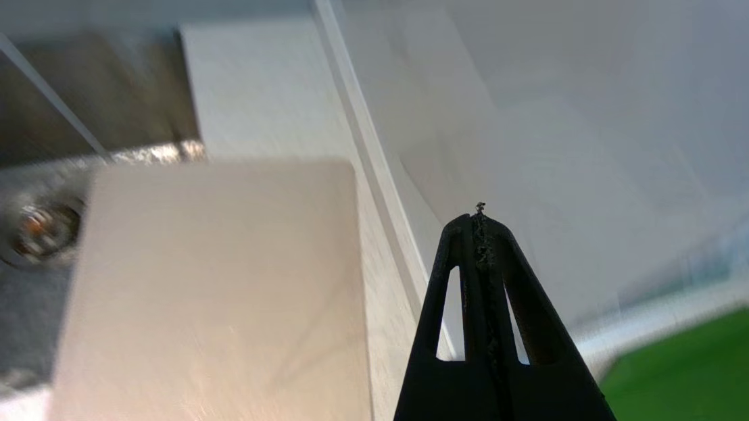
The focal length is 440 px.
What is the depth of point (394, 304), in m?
0.435
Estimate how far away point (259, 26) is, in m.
0.563
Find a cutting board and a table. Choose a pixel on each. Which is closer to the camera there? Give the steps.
Cutting board: pixel (210, 317), depth: about 40.1 cm
Table: pixel (389, 284), depth: about 44.4 cm
Comparison: 40.1 < 44.4
Closer to the camera: cutting board
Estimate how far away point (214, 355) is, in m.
0.388
